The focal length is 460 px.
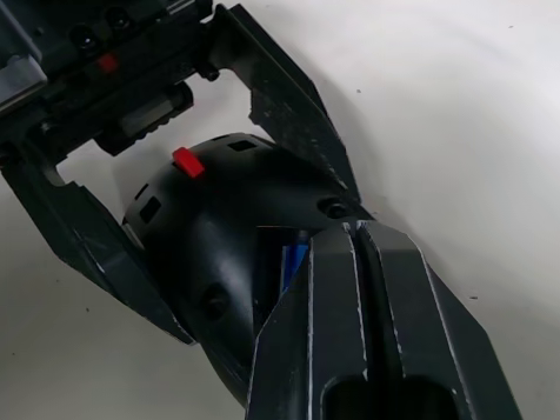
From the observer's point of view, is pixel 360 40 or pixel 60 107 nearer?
pixel 60 107

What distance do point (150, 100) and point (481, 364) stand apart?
135 mm

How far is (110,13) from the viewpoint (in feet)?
0.412

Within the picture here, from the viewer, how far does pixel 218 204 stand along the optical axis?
0.435 feet

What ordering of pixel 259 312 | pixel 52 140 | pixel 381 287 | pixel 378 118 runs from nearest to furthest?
pixel 381 287 < pixel 259 312 < pixel 52 140 < pixel 378 118

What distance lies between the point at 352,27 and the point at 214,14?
96 mm

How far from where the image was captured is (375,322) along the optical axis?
68 millimetres

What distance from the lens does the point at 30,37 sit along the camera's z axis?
11.8cm

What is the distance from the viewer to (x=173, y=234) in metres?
0.136

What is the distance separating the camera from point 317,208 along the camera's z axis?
0.128 metres

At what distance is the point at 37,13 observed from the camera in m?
0.120

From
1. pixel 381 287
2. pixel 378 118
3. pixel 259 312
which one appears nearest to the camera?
pixel 381 287

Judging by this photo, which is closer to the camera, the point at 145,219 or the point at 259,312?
the point at 259,312

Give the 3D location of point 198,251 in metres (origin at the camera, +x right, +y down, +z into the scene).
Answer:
(-0.022, 0.011, 0.128)

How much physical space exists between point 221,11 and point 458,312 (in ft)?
0.391

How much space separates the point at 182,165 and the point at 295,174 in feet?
0.116

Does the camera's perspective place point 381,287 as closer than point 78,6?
Yes

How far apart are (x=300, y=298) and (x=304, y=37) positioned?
182mm

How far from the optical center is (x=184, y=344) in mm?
137

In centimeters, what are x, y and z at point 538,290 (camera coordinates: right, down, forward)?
(7.5, 2.3, 12.9)

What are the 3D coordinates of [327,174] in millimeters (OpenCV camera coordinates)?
(15, -11, 141)

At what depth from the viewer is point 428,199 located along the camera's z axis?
0.504 ft

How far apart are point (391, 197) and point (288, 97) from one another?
0.049 m
